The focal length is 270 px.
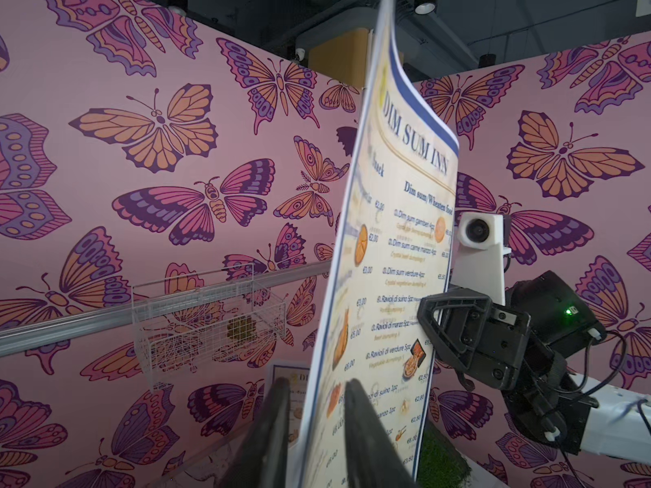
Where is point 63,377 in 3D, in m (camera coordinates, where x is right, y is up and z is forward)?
(-0.489, -0.233, 0.502)

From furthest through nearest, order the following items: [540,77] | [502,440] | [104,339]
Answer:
[502,440] > [540,77] > [104,339]

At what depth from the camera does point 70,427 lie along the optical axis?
1.715ft

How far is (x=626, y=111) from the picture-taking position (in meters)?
0.51

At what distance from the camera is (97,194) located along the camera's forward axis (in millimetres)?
490

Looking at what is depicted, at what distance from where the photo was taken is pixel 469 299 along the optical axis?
0.769 ft

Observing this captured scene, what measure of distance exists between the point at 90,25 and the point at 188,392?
2.378 ft

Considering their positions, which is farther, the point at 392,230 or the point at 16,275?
the point at 16,275

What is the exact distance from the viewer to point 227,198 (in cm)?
65.6

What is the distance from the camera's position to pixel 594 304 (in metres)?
0.57

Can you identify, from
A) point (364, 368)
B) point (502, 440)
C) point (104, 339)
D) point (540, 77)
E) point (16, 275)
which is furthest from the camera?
point (502, 440)

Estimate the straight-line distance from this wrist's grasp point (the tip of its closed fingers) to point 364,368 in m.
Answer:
0.07

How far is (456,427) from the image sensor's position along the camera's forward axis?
0.80 m

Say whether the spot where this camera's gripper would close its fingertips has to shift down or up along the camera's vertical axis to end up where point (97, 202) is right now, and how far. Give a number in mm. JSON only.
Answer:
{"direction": "up", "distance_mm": 121}

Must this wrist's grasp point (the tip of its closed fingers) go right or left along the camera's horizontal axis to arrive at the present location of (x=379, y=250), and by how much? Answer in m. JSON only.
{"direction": "right", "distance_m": 0.031}

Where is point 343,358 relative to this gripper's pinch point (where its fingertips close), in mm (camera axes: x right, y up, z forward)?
(10, -2, 35)

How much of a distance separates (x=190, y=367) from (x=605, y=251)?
92.5cm

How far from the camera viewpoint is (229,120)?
2.060 feet

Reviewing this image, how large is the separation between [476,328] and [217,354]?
2.136 ft

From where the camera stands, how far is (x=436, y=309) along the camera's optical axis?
0.711ft

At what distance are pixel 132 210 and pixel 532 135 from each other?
861mm

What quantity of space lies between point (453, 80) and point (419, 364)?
29.47 inches

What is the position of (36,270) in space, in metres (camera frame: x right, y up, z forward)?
(-0.490, -0.042, 0.452)

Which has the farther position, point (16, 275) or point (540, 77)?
point (540, 77)

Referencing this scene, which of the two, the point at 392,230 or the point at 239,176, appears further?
the point at 239,176

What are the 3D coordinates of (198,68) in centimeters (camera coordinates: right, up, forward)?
(-26.9, 34.8, 56.9)

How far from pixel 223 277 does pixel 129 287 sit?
0.635 feet
